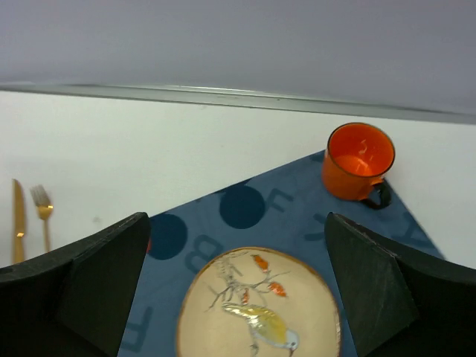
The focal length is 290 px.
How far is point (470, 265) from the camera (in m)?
0.385
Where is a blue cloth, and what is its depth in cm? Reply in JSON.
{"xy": [277, 210], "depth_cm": 44.9}
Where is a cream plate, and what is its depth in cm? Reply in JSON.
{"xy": [256, 303], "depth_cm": 38.2}
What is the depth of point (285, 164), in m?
0.485
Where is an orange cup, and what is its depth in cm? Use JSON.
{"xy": [359, 156], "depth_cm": 44.3}
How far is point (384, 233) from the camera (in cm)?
41.5
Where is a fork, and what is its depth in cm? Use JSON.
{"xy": [43, 204], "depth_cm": 49.6}
